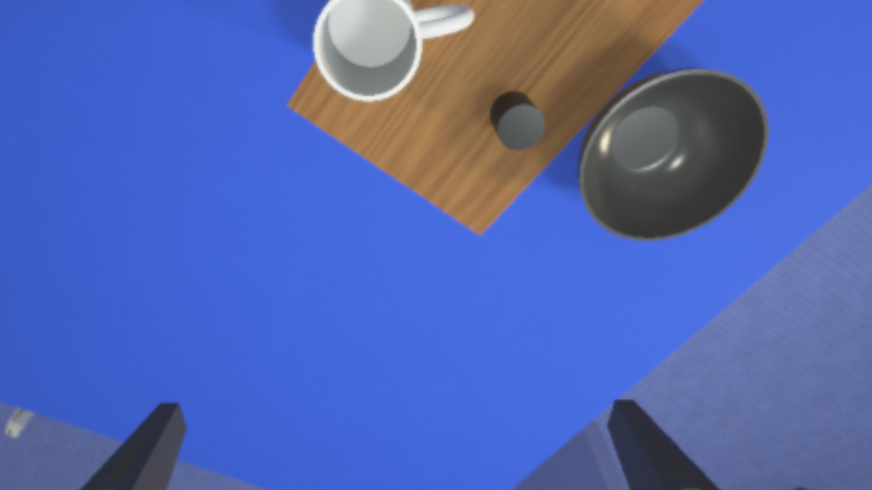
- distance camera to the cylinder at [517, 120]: 0.396 m
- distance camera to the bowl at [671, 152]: 0.445 m
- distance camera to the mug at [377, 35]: 0.393 m
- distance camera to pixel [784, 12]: 0.392 m
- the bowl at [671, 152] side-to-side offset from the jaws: right: 0.231 m
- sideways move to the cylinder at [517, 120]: right: 0.092 m
